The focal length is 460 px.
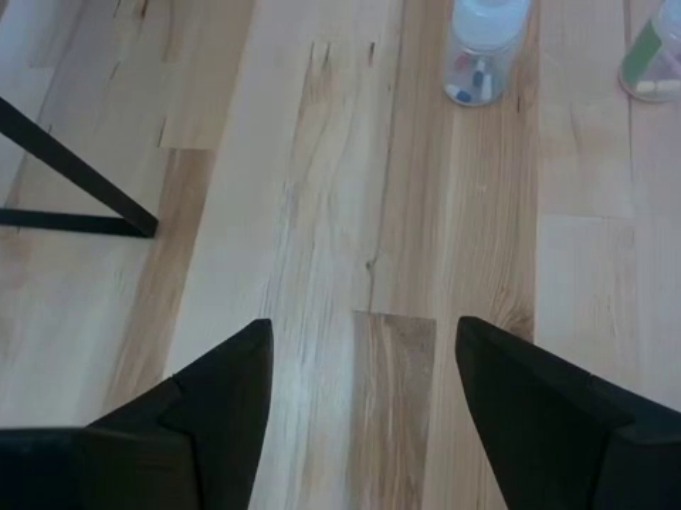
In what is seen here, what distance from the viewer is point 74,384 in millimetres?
234

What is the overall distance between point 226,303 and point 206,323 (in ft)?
0.047

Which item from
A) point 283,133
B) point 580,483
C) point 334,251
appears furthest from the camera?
point 283,133

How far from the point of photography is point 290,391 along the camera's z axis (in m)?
0.220

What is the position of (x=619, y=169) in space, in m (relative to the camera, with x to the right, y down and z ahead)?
(0.140, -0.043, 0.236)

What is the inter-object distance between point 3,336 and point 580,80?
1.149 feet

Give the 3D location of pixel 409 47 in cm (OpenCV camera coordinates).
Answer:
(4.1, -12.4, 27.6)

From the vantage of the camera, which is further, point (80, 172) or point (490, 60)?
point (490, 60)

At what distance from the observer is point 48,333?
9.66 inches

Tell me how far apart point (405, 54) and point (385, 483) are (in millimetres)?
233

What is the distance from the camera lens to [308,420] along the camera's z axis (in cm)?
21.5

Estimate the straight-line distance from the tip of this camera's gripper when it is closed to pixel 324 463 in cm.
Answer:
12.5

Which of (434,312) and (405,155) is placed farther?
(405,155)

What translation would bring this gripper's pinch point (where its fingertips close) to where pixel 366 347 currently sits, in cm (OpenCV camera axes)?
(0.7, 2.5, 11.3)

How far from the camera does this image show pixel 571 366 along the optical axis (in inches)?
3.17

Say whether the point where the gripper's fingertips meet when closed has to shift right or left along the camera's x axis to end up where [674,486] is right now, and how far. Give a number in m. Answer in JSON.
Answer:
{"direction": "right", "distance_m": 0.030}

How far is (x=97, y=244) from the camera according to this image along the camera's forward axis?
0.852ft

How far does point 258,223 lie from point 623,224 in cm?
18.4

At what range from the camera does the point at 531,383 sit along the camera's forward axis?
0.076 metres

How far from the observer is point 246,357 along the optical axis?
0.081 meters

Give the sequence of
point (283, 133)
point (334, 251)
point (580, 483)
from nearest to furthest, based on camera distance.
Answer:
point (580, 483) → point (334, 251) → point (283, 133)

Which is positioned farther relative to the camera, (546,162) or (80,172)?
(546,162)

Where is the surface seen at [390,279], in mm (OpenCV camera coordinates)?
(25, 13, 232)

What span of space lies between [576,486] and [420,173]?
0.653 feet

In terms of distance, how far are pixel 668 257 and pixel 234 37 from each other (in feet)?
0.902

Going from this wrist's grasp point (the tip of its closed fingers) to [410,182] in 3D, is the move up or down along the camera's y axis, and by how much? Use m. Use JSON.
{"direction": "up", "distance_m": 0.059}

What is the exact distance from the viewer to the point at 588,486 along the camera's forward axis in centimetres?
6.3
